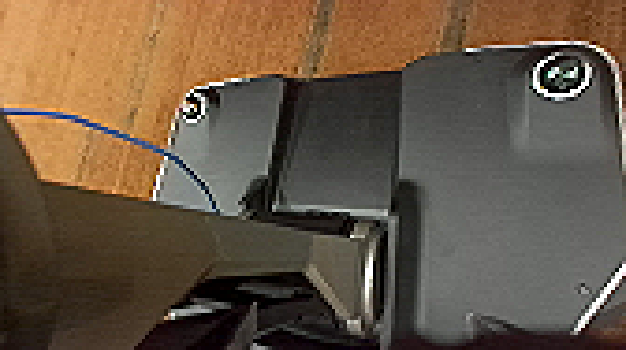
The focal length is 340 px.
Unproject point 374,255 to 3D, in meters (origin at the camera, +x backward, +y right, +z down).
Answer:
(-0.324, 0.060, 0.078)

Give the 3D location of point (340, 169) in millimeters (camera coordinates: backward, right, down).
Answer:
(-486, 41, -8)

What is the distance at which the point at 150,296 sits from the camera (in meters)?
0.131

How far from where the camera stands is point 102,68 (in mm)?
1196

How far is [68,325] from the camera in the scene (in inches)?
4.22

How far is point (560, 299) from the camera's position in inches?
12.86

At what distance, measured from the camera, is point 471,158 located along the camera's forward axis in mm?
392

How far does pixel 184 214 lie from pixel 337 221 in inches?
8.49

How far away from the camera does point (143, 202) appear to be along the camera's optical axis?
0.138 m

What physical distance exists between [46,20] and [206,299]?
5.691 ft

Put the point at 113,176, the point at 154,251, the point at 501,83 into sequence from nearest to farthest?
the point at 154,251, the point at 501,83, the point at 113,176

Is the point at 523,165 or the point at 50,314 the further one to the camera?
the point at 523,165

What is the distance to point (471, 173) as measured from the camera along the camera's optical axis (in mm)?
387

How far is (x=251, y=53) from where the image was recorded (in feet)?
3.001

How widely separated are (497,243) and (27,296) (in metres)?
0.386

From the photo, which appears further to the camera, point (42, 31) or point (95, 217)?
point (42, 31)

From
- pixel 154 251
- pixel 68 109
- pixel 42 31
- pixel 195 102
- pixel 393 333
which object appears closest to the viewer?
pixel 154 251

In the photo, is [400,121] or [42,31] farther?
[42,31]

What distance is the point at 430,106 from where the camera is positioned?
42.5 centimetres

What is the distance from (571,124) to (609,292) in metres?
0.172

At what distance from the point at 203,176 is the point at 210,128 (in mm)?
85

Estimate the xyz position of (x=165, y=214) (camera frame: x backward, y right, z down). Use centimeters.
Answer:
(-14.3, -6.2, 1.7)

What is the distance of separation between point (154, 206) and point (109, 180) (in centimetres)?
109.2
